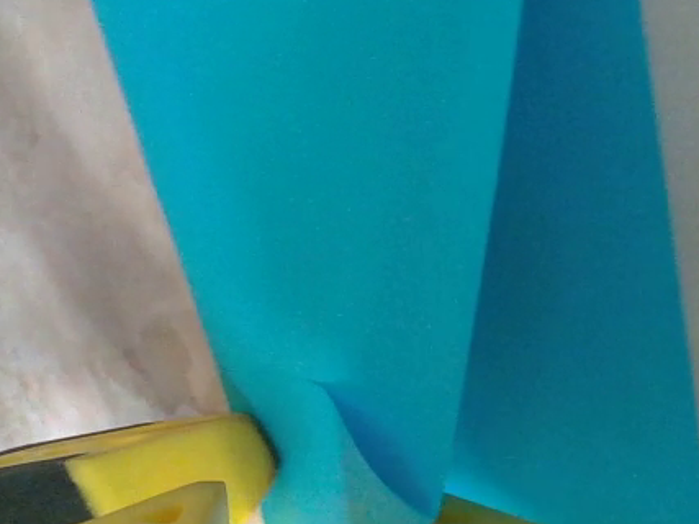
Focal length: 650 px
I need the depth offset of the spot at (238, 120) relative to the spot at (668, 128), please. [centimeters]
4.1
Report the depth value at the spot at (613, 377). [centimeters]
7.6
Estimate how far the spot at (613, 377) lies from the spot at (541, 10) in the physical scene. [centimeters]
4.1
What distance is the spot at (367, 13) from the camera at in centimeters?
8.1
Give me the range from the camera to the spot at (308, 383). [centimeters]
11.5
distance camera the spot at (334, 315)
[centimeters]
10.5
